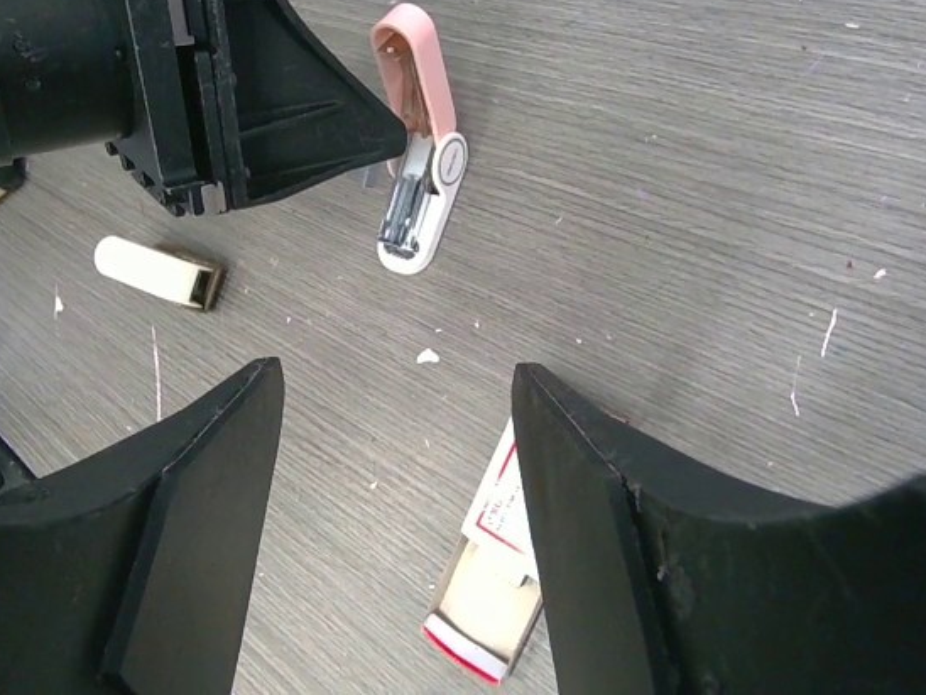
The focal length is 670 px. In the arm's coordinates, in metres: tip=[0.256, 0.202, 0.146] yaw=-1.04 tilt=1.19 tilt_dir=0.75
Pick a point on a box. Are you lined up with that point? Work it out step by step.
Box: at (487, 606)
Spot straight below the gripper: (562, 416)
Error right in the picture: about -0.034 m
Error up in the picture: about -0.073 m
Picture right, in the arm's axes = (cos(yaw), sin(yaw)) = (cos(-1.04), sin(-1.04)) = (0.506, -0.862)
Picture up, in the arm's axes = (-sin(yaw), cos(yaw)) = (0.862, 0.506)
Move = error right * picture right + error up * picture up = -0.034 * (0.506, -0.862) + (-0.073) * (0.862, 0.506) = (-0.080, -0.008) m
Goal = tip + move = (0.256, 0.202) + (-0.080, -0.008) = (0.176, 0.194) m
Length of the move = sqrt((-0.080)^2 + (-0.008)^2) = 0.080 m
Lined up (within 0.02 m)? 0.080 >= 0.02, so no
